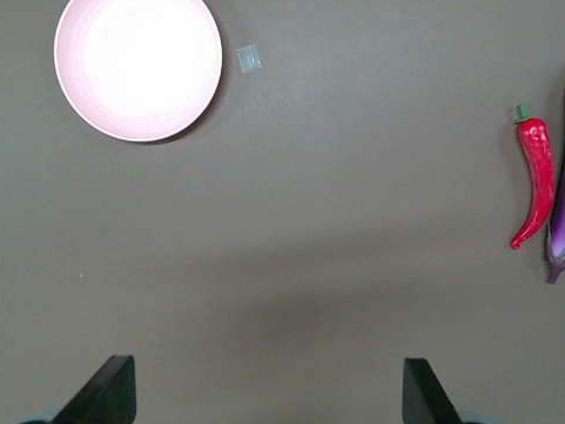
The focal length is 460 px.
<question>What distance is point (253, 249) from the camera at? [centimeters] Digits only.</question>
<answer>58.0</answer>
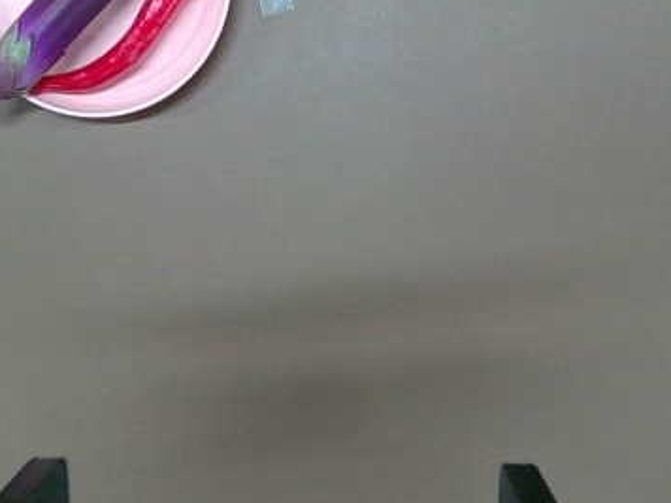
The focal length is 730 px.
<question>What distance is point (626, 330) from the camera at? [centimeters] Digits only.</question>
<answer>56.4</answer>
